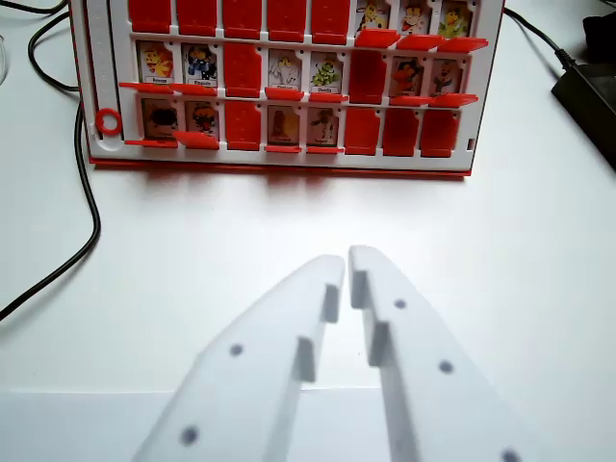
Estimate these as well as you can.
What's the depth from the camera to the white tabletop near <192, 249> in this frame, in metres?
0.241 metres
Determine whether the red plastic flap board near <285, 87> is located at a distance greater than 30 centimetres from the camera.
No
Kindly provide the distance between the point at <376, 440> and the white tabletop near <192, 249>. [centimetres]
16.8 centimetres
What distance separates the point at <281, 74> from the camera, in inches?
10.0 inches
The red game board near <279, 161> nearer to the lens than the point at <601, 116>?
Yes
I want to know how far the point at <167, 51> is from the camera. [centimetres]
24.2 centimetres
